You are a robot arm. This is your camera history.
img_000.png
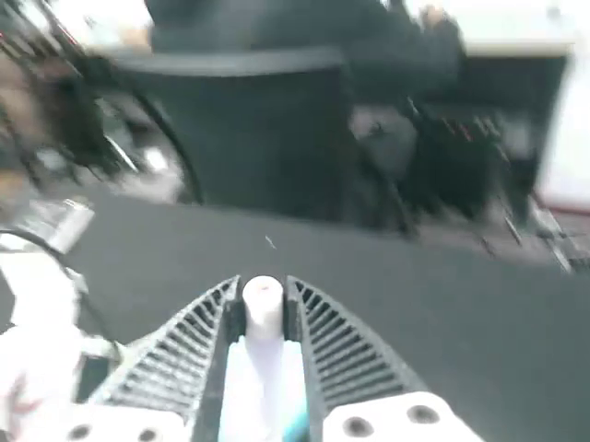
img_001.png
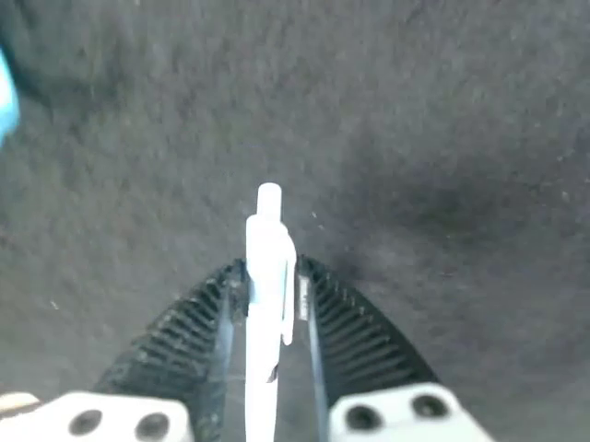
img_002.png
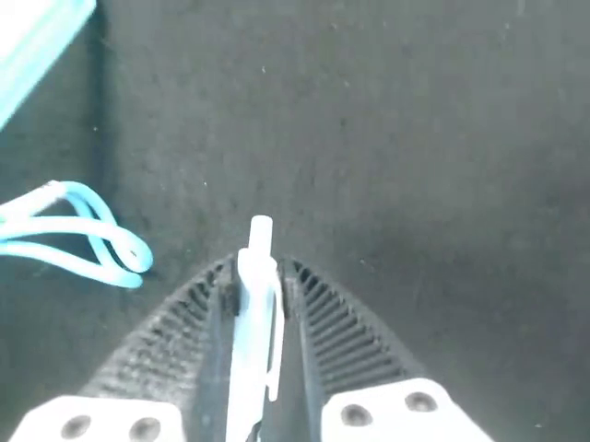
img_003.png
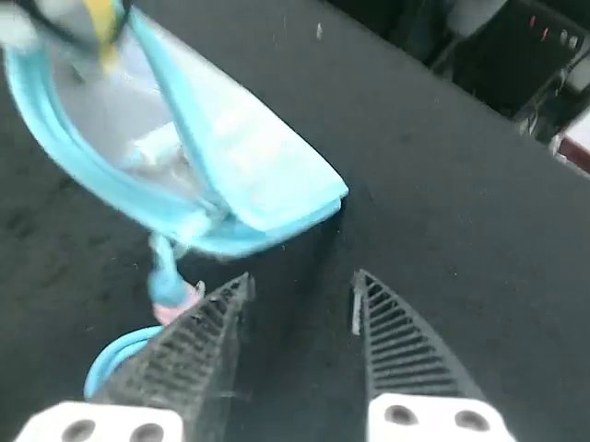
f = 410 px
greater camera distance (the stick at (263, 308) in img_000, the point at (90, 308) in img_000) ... point at (90, 308) in img_000
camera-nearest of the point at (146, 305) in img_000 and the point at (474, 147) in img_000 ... point at (146, 305) in img_000
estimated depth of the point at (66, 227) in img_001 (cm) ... 16
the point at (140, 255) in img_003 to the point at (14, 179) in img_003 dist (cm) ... 10
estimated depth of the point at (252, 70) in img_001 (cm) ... 12
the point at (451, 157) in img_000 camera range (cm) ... 161
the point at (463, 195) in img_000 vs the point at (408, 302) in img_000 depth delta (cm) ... 126
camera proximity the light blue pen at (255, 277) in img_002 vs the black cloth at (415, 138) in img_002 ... light blue pen
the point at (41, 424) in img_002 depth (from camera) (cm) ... 7
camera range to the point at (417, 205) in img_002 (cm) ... 21
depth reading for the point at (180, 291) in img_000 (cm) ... 47
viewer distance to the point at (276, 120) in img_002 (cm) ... 22
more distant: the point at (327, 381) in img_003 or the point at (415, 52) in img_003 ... point at (415, 52) in img_003
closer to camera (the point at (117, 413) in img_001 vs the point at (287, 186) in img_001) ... point at (117, 413) in img_001
